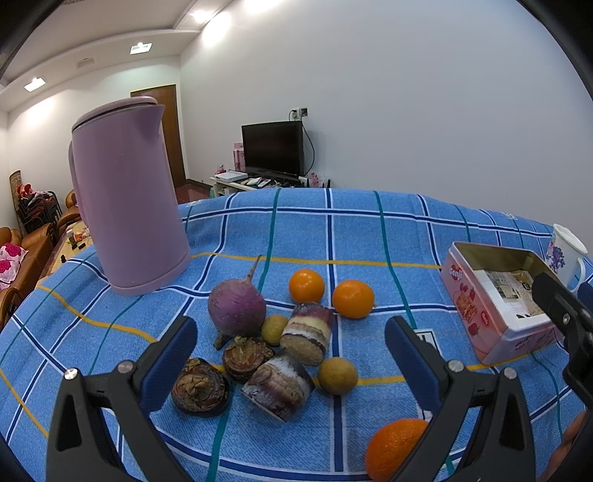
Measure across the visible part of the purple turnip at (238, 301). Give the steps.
True size ~ 4.7 cm
Edges: (207, 305), (264, 299)
Apparent size = sqrt((264 - 207)**2 + (305 - 299)**2) = 57 px
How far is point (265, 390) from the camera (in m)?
0.113
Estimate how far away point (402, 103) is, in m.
1.012
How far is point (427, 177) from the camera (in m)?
1.113
